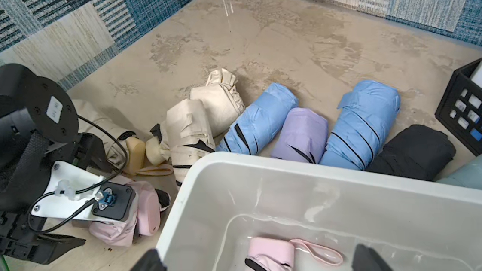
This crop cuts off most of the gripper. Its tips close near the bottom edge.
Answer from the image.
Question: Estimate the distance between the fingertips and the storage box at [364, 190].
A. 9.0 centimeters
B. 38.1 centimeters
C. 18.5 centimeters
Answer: C.

